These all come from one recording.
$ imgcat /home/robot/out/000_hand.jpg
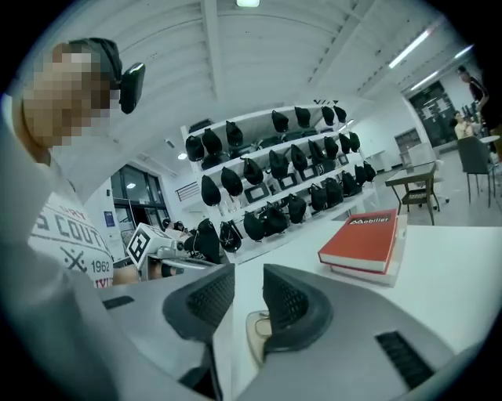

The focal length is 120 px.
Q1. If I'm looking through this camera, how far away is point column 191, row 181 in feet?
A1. 19.3 feet.

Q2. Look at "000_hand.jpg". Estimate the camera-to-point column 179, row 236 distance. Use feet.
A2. 6.2 feet.

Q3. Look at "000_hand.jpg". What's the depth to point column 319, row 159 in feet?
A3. 3.3 feet.

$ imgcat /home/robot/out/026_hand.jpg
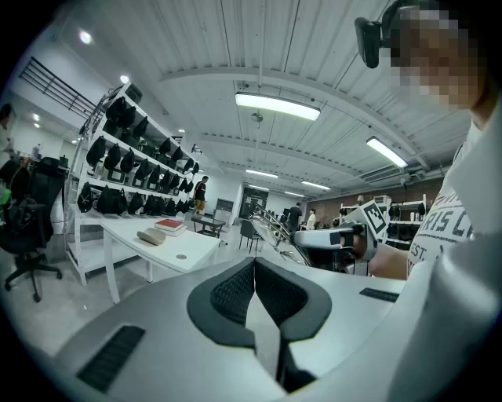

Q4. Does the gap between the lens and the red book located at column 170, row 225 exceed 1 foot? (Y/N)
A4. Y.

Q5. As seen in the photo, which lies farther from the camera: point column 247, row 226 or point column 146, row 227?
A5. Point column 247, row 226.

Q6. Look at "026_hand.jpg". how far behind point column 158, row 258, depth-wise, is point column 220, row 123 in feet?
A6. 6.5 feet.

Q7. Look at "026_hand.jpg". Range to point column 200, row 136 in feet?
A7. 9.8 feet.

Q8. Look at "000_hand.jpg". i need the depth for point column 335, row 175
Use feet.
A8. 3.5 feet.

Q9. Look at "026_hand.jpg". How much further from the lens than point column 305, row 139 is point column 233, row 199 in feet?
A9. 7.8 feet.

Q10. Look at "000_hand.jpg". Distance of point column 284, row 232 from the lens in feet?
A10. 3.5 feet.

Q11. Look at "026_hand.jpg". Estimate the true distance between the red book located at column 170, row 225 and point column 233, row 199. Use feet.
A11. 12.9 feet.

